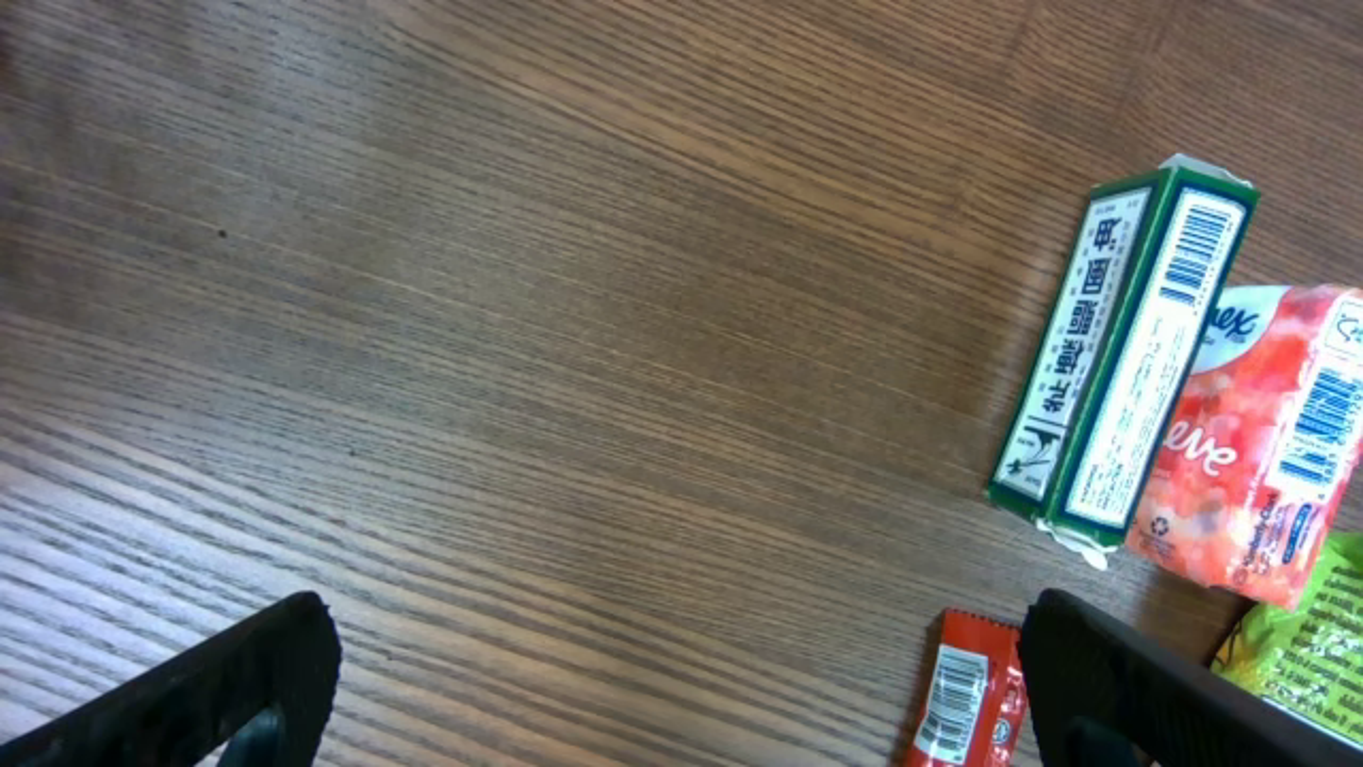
If the robot picked up the green box @ column 1166, row 216 and carried it over to the red sachet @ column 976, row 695, would it move up or down in the image?
(A) up (B) down
(B) down
Choose right or left: which way should the green box @ column 1166, row 216 move to be centred horizontally in this photo?
(A) right (B) left
(B) left
